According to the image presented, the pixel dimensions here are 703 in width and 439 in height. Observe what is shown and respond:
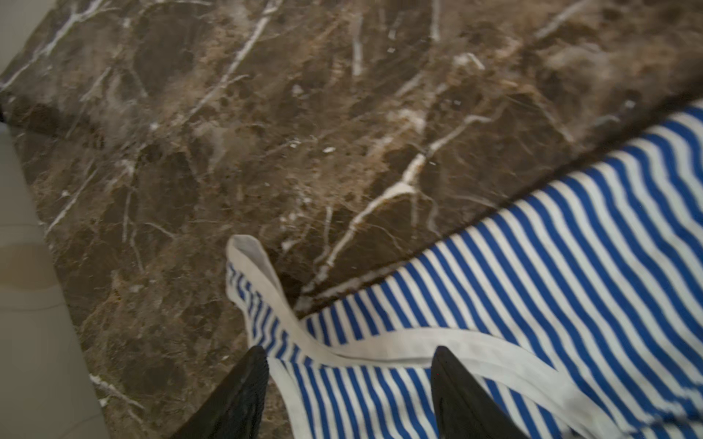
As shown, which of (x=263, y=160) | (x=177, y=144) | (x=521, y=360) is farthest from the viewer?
(x=177, y=144)

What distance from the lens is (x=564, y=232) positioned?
0.130 meters

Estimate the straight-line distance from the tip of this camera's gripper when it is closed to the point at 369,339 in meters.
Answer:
0.062

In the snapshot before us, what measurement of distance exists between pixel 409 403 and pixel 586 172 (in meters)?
0.155

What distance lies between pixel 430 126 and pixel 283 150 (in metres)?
0.102

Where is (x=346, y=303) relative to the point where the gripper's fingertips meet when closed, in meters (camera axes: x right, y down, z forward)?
(-0.001, 0.001, 0.064)

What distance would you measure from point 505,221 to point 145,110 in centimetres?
29.5

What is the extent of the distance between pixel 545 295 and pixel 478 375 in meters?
0.056

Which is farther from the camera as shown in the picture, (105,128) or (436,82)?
(105,128)

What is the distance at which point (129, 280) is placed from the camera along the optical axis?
0.214 meters

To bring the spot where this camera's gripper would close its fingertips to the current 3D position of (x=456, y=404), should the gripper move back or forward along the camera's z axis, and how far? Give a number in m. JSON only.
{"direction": "back", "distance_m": 0.022}

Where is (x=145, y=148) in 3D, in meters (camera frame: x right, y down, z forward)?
(-0.179, -0.058, 0.217)

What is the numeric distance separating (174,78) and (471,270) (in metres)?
0.272

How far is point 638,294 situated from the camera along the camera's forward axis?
0.121 meters

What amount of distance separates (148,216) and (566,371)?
1.010 ft

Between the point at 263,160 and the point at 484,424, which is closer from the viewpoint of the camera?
the point at 484,424

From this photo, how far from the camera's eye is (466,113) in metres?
0.148

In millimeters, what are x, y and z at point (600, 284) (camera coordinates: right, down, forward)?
(130, 32, 126)

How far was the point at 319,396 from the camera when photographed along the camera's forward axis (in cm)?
16.3

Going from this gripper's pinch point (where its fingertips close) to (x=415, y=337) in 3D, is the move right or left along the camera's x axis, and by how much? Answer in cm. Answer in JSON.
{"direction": "right", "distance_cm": 4.0}

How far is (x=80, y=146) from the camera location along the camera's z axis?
0.788ft

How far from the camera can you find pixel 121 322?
21.5 cm

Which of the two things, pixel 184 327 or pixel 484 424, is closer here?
pixel 484 424

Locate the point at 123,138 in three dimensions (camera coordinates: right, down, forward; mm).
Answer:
(-206, -69, 225)

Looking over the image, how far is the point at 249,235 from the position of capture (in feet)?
0.604

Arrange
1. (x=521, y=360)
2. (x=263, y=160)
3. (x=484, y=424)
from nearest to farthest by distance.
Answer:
1. (x=484, y=424)
2. (x=521, y=360)
3. (x=263, y=160)

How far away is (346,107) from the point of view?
0.554 feet
